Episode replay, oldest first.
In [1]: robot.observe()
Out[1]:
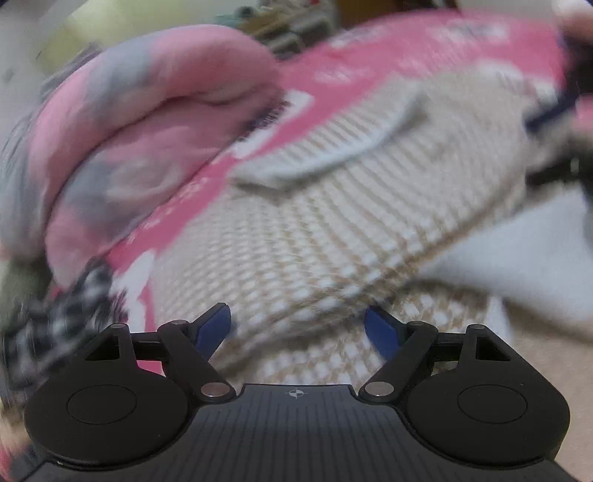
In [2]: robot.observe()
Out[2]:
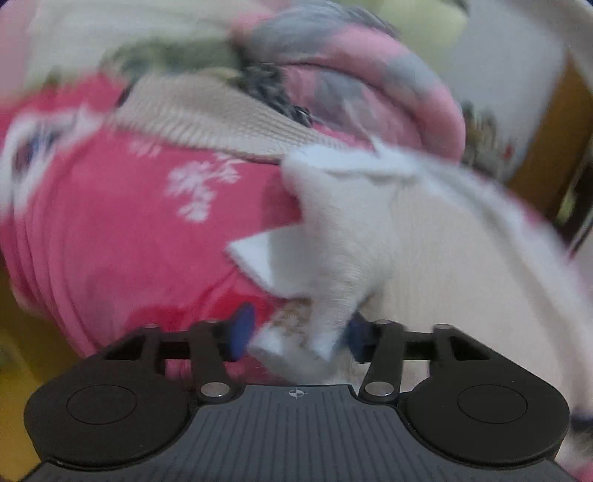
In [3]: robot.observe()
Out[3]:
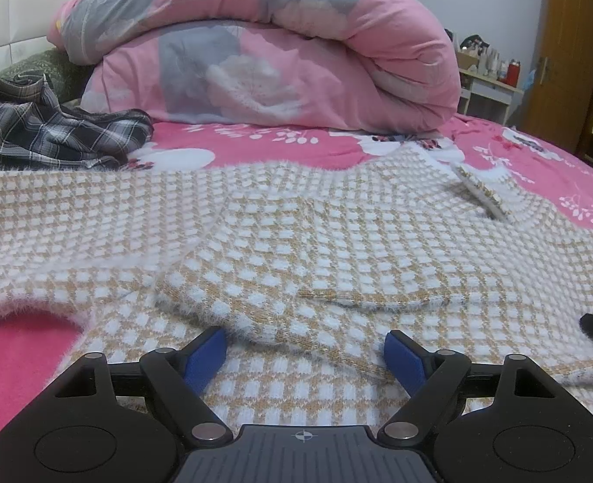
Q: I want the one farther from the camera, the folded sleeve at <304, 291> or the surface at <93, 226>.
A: The surface at <93, 226>.
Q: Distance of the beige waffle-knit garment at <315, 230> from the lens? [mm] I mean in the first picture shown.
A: Approx. 188 mm.
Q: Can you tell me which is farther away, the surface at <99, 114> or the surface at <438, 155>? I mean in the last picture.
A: The surface at <438, 155>.
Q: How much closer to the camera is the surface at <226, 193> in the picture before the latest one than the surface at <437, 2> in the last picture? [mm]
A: 1304 mm.
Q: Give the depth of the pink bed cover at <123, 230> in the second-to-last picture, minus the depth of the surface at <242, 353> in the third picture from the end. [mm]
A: 47 mm.
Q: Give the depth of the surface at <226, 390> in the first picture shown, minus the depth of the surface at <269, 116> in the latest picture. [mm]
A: -397 mm.
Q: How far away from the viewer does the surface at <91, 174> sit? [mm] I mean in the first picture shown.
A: Approx. 403 mm.
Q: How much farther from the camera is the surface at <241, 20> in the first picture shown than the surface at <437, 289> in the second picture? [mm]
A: 1226 mm.
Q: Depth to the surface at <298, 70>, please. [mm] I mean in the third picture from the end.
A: Approx. 717 mm.
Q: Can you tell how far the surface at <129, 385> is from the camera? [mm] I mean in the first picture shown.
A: Approx. 57 mm.
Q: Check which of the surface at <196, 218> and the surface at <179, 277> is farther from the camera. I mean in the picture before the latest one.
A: The surface at <196, 218>.
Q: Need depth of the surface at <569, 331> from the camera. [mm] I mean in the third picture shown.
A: Approx. 152 mm.
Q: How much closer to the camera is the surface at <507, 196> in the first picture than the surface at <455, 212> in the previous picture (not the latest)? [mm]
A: 370 mm.
